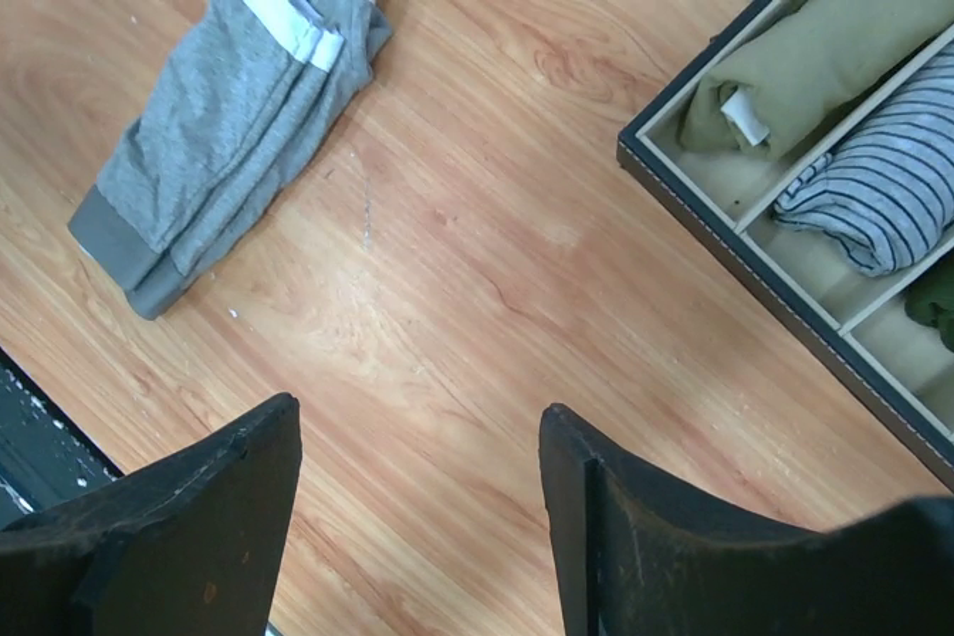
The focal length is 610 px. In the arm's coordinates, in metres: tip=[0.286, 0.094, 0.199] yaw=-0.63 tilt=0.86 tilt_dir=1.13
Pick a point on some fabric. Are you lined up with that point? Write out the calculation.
Fabric: at (951, 138)
Where the gripper would land if it went straight down: (509, 356)
Offset right in the image ≈ 0.173 m
Offset up in the image ≈ 0.087 m
Image right, in the arm's axes = (cos(yaw), sin(yaw)) = (cos(-0.63), sin(-0.63)) = (0.808, -0.589)
Image up, in the arm's axes = (-sin(yaw), cos(yaw)) = (0.589, 0.808)
Move = offset right × image right + offset up × image up = 0.173 × (0.808, -0.589) + 0.087 × (0.589, 0.808) = (0.191, -0.032) m
New position = tip + move = (0.286, 0.094) + (0.191, -0.032) = (0.477, 0.062) m
Length of the move = √(0.191² + (-0.032)²) = 0.194 m
Lined up (within 0.02 m)? 0.194 ≥ 0.02, so no
